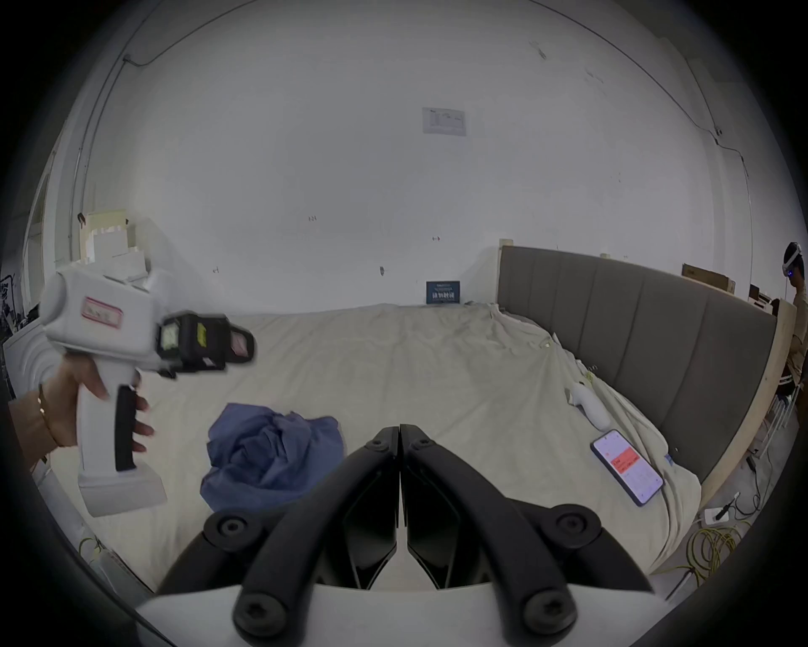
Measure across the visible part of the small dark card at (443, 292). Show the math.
Real size ≈ 17.3 cm
Opposite edges: (426, 292), (459, 292)
Size in the image = 459 − 426 = 33 px
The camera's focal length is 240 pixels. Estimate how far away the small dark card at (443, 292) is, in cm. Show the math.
Depth = focal length × real size ÷ size in the image = 240 × 17.3 ÷ 33 = 125.8 cm
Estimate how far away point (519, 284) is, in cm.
88.7
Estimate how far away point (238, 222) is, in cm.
100.8
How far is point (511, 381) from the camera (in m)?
0.509
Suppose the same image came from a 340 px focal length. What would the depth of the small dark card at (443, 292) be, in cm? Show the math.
Depth = focal length × real size ÷ size in the image = 340 × 17.3 ÷ 33 = 178.2 cm
